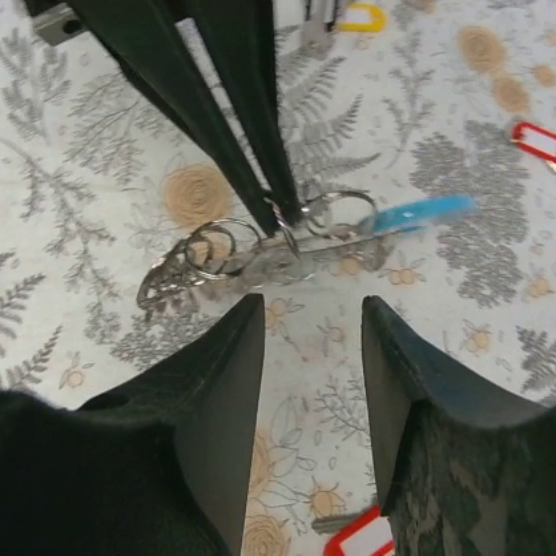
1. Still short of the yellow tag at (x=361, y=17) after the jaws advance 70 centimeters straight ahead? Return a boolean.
false
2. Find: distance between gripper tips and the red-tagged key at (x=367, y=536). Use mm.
187
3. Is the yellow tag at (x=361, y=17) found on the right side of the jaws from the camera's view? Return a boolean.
true
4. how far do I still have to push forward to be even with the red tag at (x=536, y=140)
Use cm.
21.1
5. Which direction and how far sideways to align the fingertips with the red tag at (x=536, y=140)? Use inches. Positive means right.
6.2
